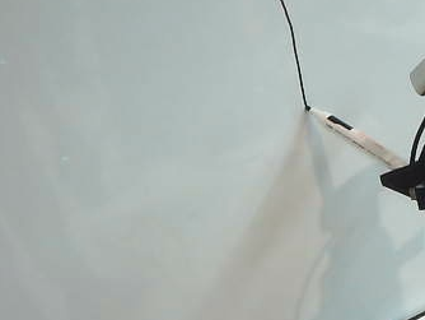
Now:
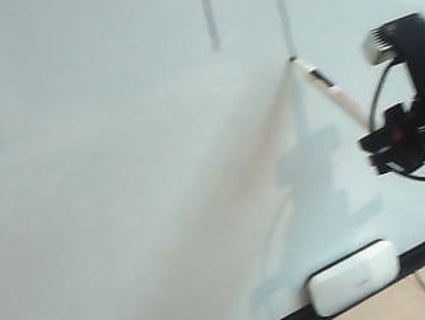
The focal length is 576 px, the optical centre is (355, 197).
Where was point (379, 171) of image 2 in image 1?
moved
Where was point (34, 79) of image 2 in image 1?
[140, 145]
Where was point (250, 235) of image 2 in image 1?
[329, 289]
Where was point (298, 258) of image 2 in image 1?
[375, 313]
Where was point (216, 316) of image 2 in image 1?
out of view
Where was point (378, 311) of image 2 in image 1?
out of view
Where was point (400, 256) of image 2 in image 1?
out of view
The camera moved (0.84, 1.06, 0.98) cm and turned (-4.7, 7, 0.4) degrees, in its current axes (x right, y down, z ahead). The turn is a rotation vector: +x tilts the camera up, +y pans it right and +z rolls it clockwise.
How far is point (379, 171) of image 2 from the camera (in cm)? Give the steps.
Match in image 1: it moved, so can't triangulate
Depth ≈ 49.1 cm
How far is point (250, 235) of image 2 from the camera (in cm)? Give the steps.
Match in image 1: (329, 289)
Lens distortion: small
Corrected for the turn = (329, 289) rotated by (4.7, -7, -0.4) degrees = (259, 242)
Shift in x = 259 - 250 = 9 px, too small to triangulate
Depth ≈ 66.6 cm
